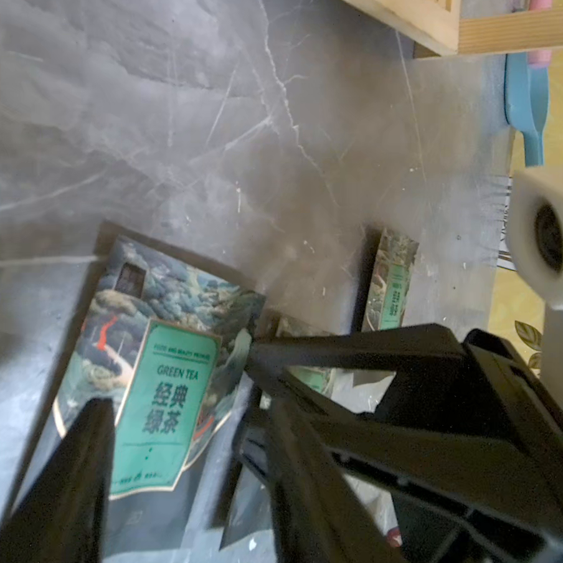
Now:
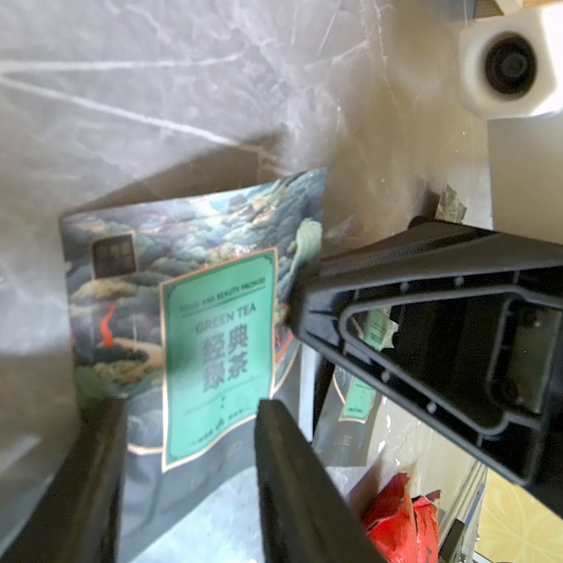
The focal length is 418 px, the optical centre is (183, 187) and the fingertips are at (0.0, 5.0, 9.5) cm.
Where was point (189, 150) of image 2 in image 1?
[43, 279]
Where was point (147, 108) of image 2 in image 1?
out of view
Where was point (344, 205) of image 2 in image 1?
[256, 277]
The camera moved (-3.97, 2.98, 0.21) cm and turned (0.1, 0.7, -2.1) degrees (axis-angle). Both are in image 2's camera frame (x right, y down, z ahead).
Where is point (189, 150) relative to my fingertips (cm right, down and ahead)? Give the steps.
In image 1: (43, 279)
Lens distortion: small
With the camera's turn undone = (43, 279) rotated by (-0.1, -0.7, 2.1) degrees = (34, 275)
Disparity in x = 34 − 189 = -155 px
Pixels from centre = 34 − 183 = -149 px
Depth = (focal length × move right − pixels from centre × move ahead) / disparity = (418 × (-3.97) − (-149) × 0.21) / (-155) = (-1659.46 − (-31.29)) / (-155) = -1628.17 / (-155) = 10.5 cm
Right of the camera = (x − centre x) × depth / focal length = (189 − 183) × 10.5 / 418 = 0.2 cm
Down from the camera = (y − centre y) × depth / focal length = (150 − 187) × 10.5 / 418 = -0.9 cm
Offset = (right, down, depth) − fingertips = (0.2, -0.9, 10.5) − (0.0, 5.0, 9.5) = (0.2, -5.9, 1.0) cm
Between the fingers? no
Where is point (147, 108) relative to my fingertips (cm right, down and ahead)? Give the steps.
In image 1: out of view, so can't triangulate
Estimated depth ≈ 9.4 cm
Right of the camera = (x − centre x) × depth / focal length = (147 − 183) × 9.4 / 418 = -0.8 cm
Down from the camera = (y − centre y) × depth / focal length = (108 − 187) × 9.4 / 418 = -1.8 cm
Offset = (right, down, depth) − fingertips = (-0.8, -1.8, 9.4) − (0.0, 5.0, 9.5) = (-0.8, -6.8, -0.1) cm
Between the fingers? no
